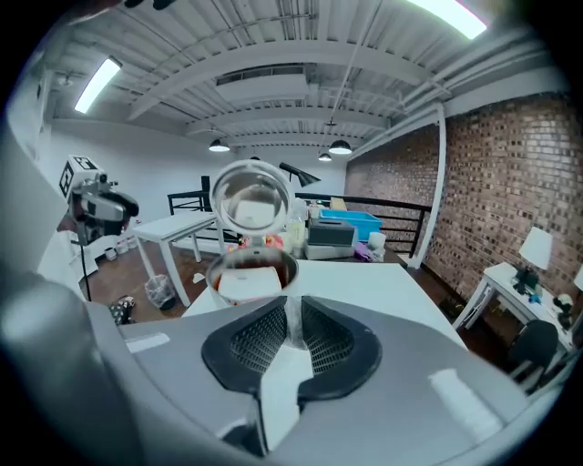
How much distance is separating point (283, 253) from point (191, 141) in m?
5.393

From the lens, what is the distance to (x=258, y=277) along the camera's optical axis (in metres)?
0.208

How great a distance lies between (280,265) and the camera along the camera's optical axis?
0.802ft

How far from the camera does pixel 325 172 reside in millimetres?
5301

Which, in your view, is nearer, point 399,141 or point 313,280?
point 313,280

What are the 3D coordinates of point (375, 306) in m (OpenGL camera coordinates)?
(0.262, -0.239, -0.365)

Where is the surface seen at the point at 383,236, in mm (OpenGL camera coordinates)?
(501, -30, -677)

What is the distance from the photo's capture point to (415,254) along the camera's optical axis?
193.4 centimetres

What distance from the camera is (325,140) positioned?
14.986ft

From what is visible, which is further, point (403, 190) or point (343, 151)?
point (343, 151)

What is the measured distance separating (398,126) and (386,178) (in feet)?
4.198

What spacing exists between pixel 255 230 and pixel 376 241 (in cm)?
67.2

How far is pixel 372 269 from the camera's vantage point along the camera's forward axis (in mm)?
552

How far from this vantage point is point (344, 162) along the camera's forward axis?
202.57 inches

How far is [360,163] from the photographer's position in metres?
4.605

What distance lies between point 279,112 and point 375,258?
376.2 centimetres

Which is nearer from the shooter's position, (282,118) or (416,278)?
(416,278)

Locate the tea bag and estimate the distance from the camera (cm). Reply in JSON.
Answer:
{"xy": [248, 281], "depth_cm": 19.5}
